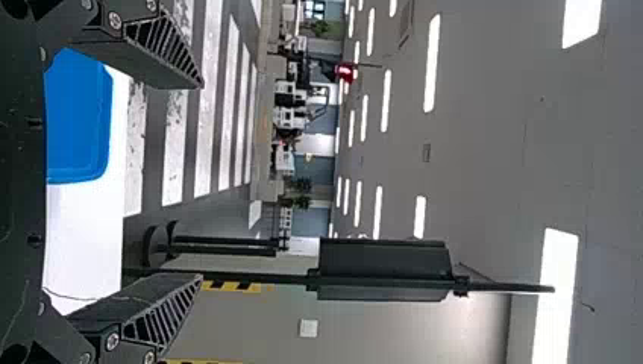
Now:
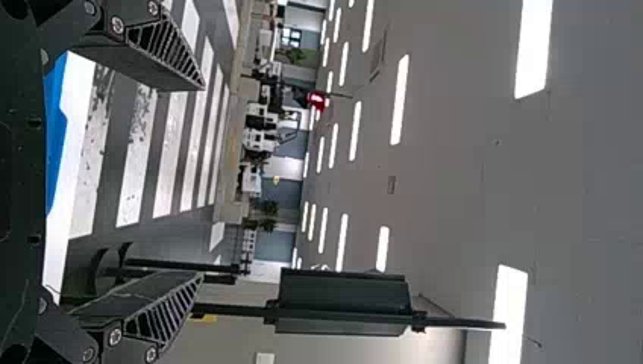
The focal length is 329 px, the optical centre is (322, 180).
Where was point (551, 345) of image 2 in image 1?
[605, 308]
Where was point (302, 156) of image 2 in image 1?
[333, 132]
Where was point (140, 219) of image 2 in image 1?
[182, 198]
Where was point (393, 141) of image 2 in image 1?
[426, 108]
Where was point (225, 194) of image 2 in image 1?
[260, 173]
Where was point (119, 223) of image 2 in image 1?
[164, 203]
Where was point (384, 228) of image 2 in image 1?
[420, 198]
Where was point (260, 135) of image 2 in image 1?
[289, 113]
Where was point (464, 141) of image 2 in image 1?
[504, 101]
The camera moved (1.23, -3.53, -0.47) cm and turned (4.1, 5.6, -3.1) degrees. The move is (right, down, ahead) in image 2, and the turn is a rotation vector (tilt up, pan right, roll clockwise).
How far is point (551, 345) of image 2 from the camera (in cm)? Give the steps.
In image 1: (605, 308)
Lens distortion: small
Without the rotation = (605, 308) rotated by (-4.1, -5.6, 3.1) degrees = (553, 339)
Disparity in y = 339 − 345 = -6 px, too small to triangulate
Depth by eye ≈ 180.8 cm
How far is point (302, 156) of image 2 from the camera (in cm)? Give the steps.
In image 1: (333, 132)
Lens distortion: small
Without the rotation = (333, 132) rotated by (-4.1, -5.6, 3.1) degrees = (303, 156)
Disparity in x = 303 − 302 = 1 px, too small to triangulate
Depth by eye ≈ 1014.6 cm
